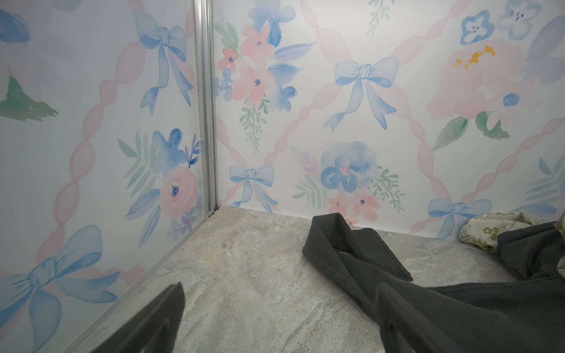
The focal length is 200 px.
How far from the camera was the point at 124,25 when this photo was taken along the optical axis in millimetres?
308

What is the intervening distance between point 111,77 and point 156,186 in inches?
7.71

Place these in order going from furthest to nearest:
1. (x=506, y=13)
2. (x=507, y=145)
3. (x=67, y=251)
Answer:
(x=507, y=145) > (x=506, y=13) > (x=67, y=251)

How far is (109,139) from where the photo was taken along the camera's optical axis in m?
0.305

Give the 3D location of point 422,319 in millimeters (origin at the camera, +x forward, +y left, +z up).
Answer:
(68, -50, -45)

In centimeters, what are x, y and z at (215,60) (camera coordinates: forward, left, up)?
(52.3, 16.5, 30.0)

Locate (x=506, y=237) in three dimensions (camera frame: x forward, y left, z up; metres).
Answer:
(0.457, -0.530, -0.122)

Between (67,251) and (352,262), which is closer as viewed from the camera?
(67,251)

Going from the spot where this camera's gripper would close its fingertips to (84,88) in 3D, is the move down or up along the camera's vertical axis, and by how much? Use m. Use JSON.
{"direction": "up", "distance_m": 0.166}

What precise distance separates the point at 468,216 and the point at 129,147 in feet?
2.608

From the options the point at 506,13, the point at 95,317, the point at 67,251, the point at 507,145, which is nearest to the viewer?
the point at 67,251

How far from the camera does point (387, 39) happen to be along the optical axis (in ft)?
1.484

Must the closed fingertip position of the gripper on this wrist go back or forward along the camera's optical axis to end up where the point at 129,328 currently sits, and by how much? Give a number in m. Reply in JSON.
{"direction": "back", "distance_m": 0.028}

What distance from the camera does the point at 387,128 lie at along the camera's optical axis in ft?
1.642

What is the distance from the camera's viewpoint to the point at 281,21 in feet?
1.562

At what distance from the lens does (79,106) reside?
25.9 cm

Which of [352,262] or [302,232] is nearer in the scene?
[352,262]

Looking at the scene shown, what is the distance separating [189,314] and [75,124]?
286 millimetres

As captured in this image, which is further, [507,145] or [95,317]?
[507,145]

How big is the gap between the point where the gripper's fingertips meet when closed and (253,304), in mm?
253

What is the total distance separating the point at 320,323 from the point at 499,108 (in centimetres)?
58.6

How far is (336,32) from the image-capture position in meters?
0.465

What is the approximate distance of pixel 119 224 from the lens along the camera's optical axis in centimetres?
34.0

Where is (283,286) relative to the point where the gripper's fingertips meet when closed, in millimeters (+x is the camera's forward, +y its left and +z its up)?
(250, -10, -120)

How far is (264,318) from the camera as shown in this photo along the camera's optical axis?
0.288 metres

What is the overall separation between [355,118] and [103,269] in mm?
589

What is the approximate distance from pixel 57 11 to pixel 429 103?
25.96 inches
